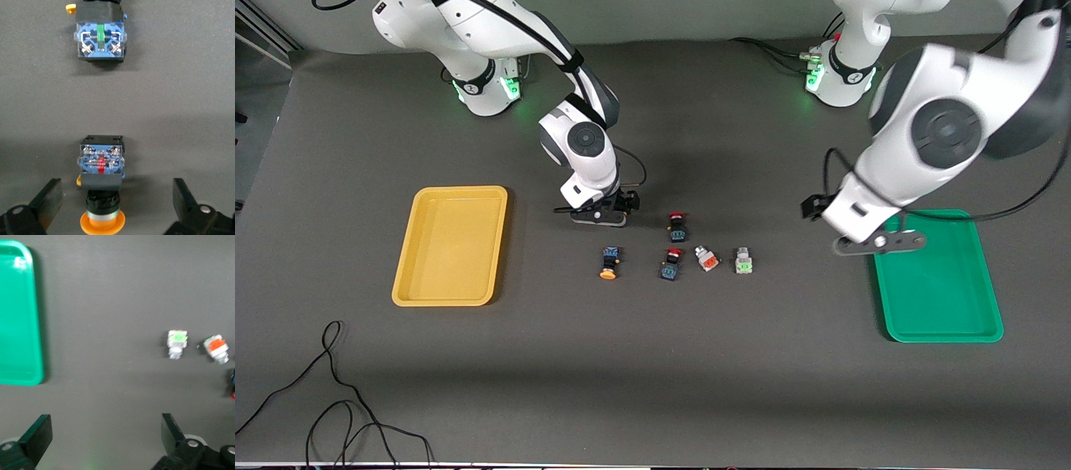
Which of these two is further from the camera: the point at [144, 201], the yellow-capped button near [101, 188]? The point at [144, 201].
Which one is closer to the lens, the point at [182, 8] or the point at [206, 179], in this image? The point at [182, 8].
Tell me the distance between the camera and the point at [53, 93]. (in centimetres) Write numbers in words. Seventeen centimetres.
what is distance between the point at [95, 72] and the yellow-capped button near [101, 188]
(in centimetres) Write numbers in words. Ten centimetres.
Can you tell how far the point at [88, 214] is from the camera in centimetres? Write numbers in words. Sixteen centimetres.
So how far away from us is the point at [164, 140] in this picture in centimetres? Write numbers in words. Seventeen centimetres.
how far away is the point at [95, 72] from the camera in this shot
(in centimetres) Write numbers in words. Sixteen centimetres.
